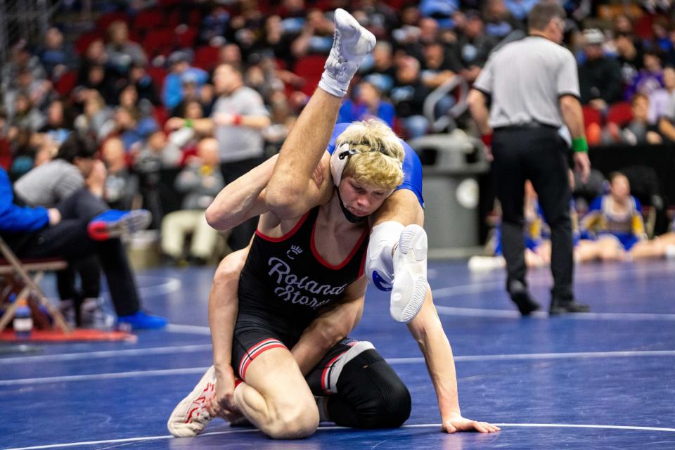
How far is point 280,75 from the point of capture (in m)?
14.4

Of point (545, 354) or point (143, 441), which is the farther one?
point (545, 354)

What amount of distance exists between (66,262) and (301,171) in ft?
12.2

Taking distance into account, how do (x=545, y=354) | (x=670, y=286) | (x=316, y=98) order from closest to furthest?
1. (x=316, y=98)
2. (x=545, y=354)
3. (x=670, y=286)

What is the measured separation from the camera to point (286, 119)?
479 inches

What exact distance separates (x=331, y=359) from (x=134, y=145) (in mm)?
11302

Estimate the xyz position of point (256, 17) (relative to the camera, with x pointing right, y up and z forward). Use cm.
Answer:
(-124, 320, 1647)

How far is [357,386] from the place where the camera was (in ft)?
12.2

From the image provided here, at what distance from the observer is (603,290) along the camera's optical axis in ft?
26.6

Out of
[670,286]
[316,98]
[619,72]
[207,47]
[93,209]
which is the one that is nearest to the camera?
[316,98]

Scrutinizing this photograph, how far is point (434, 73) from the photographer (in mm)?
13141

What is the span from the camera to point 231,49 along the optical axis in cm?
1219

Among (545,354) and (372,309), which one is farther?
(372,309)

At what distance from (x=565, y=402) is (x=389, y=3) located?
12298 millimetres

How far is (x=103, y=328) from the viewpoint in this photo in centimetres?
720

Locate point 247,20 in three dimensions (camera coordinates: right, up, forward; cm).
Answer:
(-139, 316, 1645)

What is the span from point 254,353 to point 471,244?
8588 mm

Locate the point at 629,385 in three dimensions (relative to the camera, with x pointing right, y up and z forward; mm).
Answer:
(1148, -631, 4191)

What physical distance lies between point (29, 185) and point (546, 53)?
349 cm

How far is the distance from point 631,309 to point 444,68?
6866 mm

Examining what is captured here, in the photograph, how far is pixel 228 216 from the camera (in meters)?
3.47

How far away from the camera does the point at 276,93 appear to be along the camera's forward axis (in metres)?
12.4

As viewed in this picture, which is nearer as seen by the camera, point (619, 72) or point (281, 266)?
point (281, 266)
